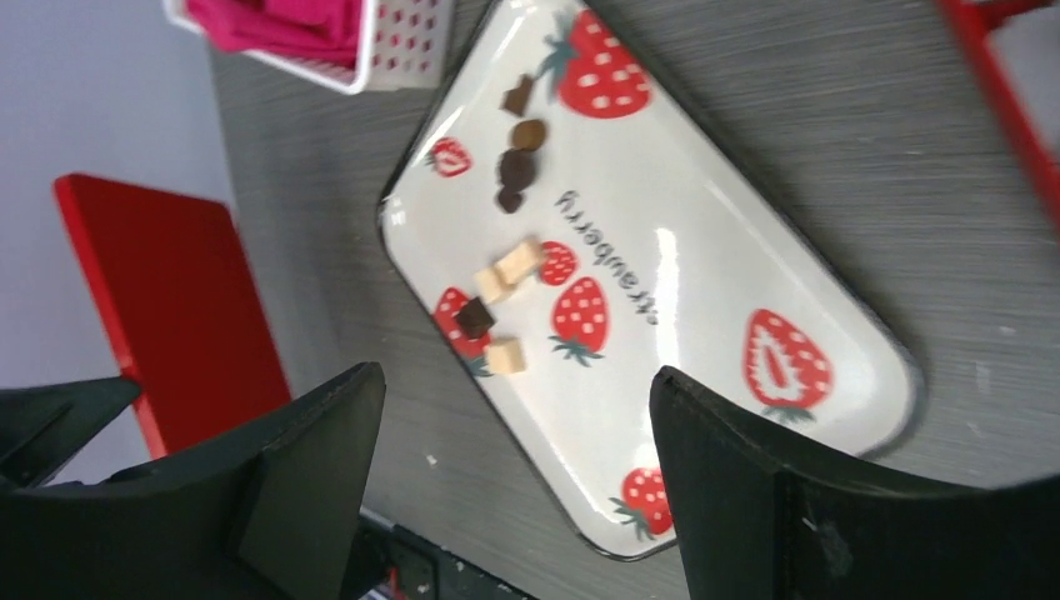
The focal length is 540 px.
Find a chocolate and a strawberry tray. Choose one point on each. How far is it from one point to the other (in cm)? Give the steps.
Chocolate: pixel (516, 169), depth ≈ 36.5 cm
Strawberry tray: pixel (683, 281), depth ≈ 33.1 cm
Difference across the image ≈ 12.8 cm
Depth difference = 36.5 − 33.1 = 3.4 cm
Straight-line distance = √(difference across the image² + depth difference²) = √(12.8² + 3.4²) = 13.2 cm
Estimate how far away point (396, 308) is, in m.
0.513
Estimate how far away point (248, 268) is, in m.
0.463
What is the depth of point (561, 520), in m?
0.444
